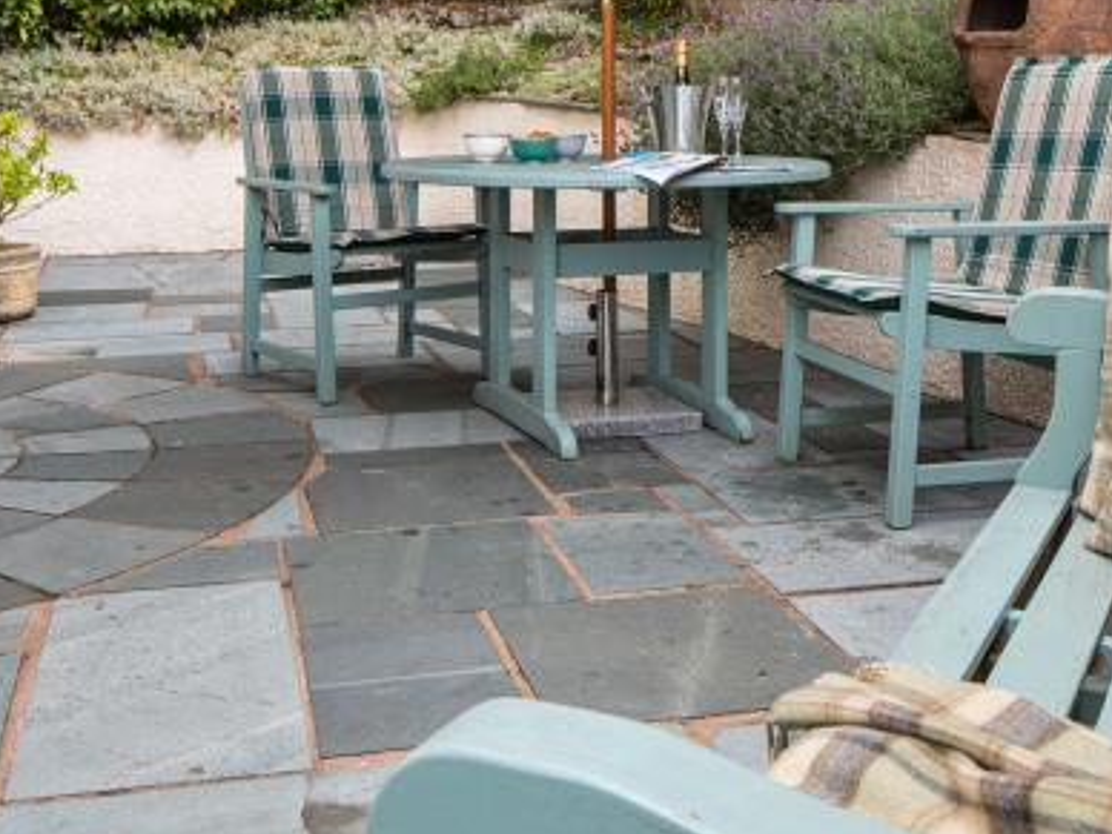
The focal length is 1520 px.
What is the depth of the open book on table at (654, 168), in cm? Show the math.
Edges: (601, 165), (719, 165)
Actual span: about 29.5 cm
Span in the image = 719 - 601 = 118 px
Depth = focal length * actual span / span in the image = 1520 * 29.5 / 118 = 380.0 cm
